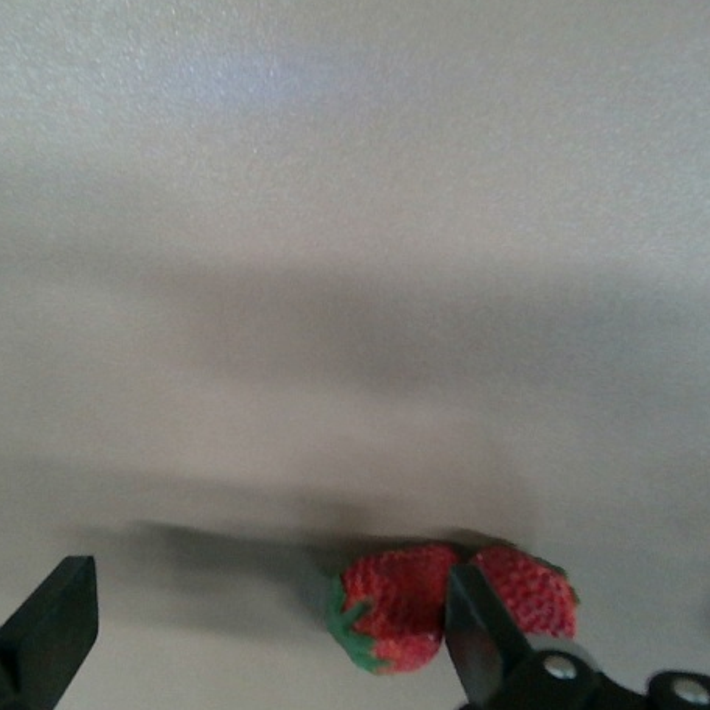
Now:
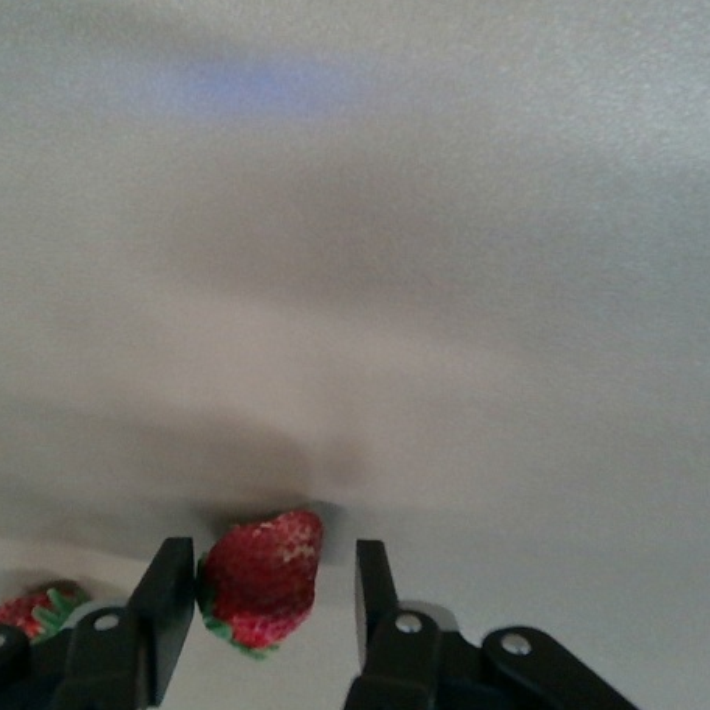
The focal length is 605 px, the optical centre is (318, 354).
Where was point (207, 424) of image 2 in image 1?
out of view
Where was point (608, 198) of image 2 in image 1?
out of view
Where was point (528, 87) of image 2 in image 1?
out of view
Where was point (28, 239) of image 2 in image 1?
[672, 324]
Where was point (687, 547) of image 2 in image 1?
out of view
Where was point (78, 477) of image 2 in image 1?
[651, 544]
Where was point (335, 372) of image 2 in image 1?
out of view
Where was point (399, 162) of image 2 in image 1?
out of view
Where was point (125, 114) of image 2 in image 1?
out of view
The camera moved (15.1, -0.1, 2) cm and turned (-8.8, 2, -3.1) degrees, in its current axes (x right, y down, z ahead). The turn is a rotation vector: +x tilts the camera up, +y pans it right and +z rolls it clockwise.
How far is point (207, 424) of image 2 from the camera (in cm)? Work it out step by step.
Same point in image 1: out of view, so can't triangulate
Depth: about 15.5 cm
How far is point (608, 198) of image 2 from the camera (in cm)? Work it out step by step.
Same point in image 1: out of view, so can't triangulate
Depth: about 13.2 cm
